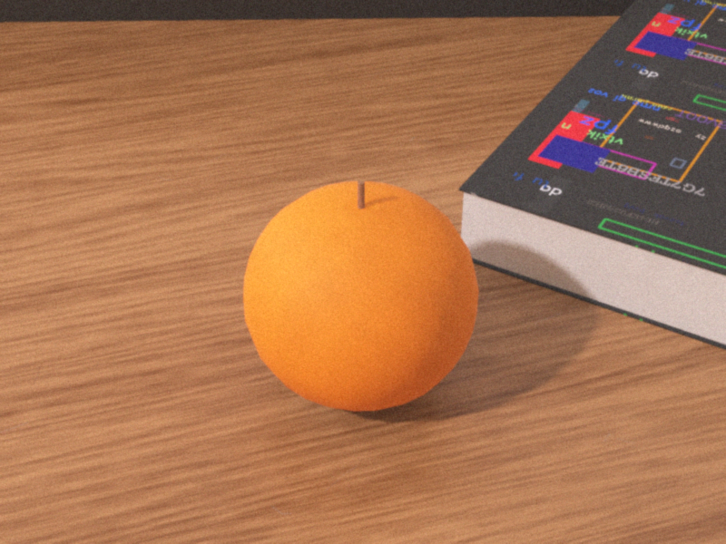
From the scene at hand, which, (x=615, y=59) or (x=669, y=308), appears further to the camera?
(x=615, y=59)

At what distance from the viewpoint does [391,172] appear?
1.926 ft

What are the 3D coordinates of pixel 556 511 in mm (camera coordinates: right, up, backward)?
(65, -80, -425)

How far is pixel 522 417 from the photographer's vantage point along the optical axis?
0.460 meters

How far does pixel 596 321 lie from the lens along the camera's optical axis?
503 mm

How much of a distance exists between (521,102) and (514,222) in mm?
143

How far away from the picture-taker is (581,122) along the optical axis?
0.556m

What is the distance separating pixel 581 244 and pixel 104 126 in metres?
0.248

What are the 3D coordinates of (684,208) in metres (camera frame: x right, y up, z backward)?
(0.127, 0.025, -0.504)

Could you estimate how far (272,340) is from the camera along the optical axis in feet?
1.408

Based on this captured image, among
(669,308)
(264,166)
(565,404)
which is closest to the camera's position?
(565,404)

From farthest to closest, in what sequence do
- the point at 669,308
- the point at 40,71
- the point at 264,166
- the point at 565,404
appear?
the point at 40,71 > the point at 264,166 > the point at 669,308 > the point at 565,404

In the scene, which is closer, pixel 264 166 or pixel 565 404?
pixel 565 404

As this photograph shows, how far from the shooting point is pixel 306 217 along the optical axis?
0.431 metres

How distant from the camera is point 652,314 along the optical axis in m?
0.501

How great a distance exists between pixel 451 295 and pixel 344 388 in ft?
0.156

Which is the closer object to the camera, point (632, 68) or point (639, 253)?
point (639, 253)

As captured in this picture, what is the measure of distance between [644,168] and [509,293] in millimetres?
78

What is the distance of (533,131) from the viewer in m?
0.550

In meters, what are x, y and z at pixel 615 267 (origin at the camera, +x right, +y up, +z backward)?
(0.099, 0.002, -0.498)

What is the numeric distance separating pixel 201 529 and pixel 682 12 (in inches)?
14.78

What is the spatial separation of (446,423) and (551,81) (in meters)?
0.258

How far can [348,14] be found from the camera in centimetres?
70.8
